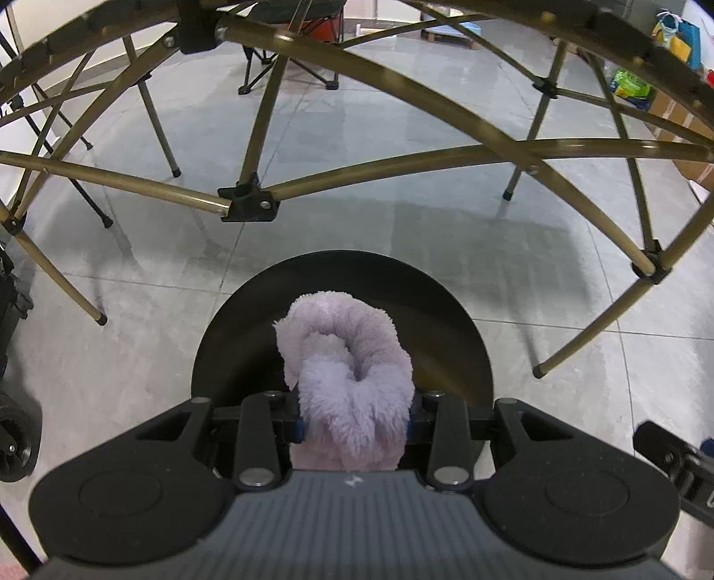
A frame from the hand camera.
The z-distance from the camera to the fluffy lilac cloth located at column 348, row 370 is 12 centimetres.
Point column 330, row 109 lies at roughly 88 centimetres from the camera.
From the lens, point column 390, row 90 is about 15 centimetres away.
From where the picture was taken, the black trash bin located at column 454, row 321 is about 25 centimetres away.
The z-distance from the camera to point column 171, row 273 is 58 centimetres.
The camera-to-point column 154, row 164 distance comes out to 76 centimetres.
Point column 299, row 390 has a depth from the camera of 11 centimetres.
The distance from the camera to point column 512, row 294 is 58 centimetres.
